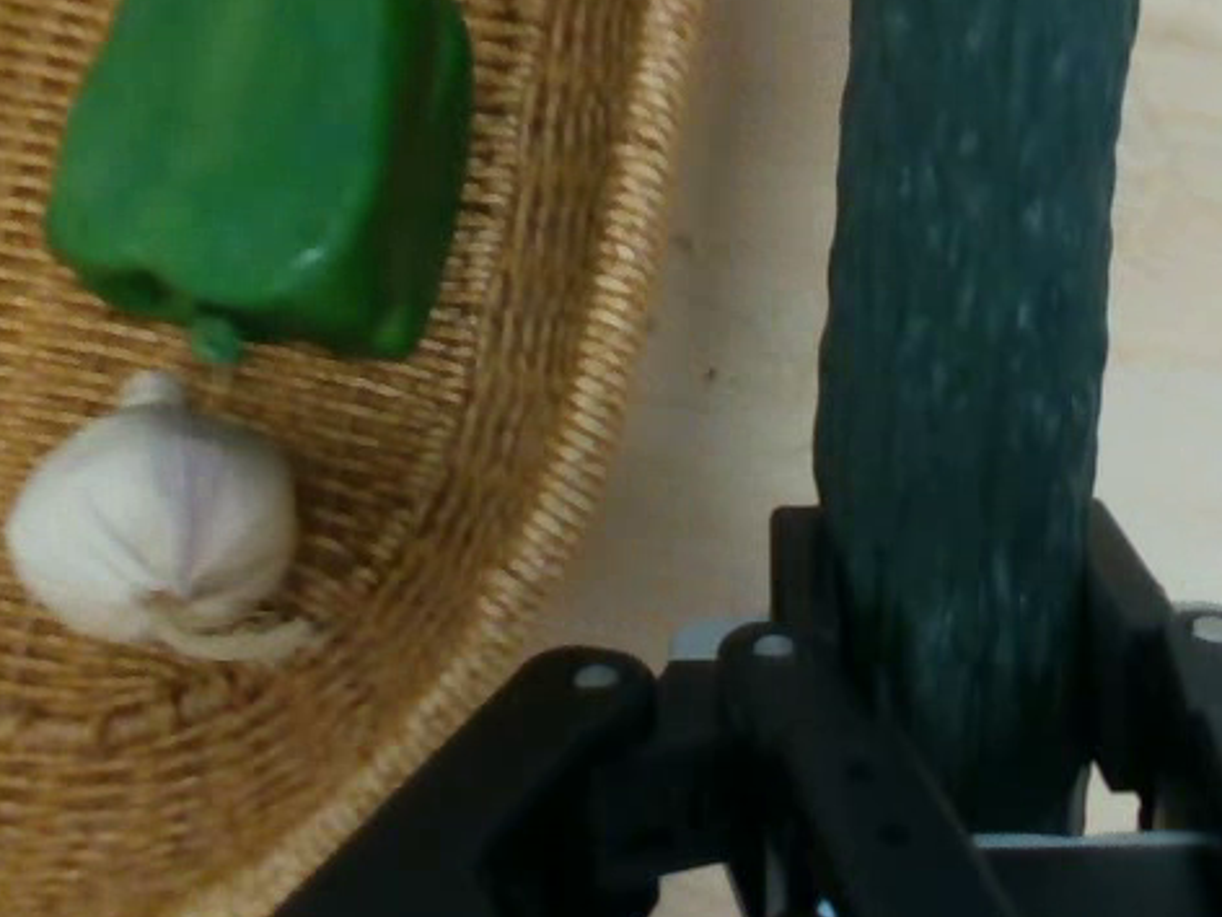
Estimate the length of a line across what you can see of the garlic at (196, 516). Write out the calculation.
Physical span ~ 4.3 cm
Edge pixels: (115, 638), (251, 434)
Span in the image = sqrt((251 - 115)**2 + (638 - 434)**2) = 245 px
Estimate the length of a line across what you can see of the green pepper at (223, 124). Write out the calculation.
Physical span ~ 7.1 cm
Edge pixels: (80, 89), (462, 183)
Span in the image = sqrt((462 - 80)**2 + (183 - 89)**2) = 393 px
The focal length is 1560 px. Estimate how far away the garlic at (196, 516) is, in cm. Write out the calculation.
Distance = focal length * physical span / span in the image = 1560 * 4.3 / 245 = 27.4 cm
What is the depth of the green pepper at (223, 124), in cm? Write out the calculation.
Distance = focal length * physical span / span in the image = 1560 * 7.1 / 393 = 28.2 cm
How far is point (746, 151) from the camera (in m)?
0.325
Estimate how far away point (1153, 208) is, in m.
0.320
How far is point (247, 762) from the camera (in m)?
0.295
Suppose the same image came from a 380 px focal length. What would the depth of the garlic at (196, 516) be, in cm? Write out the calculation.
Distance = focal length * physical span / span in the image = 380 * 4.3 / 245 = 6.7 cm
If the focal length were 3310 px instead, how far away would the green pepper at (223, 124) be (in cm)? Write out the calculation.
Distance = focal length * physical span / span in the image = 3310 * 7.1 / 393 = 59.8 cm
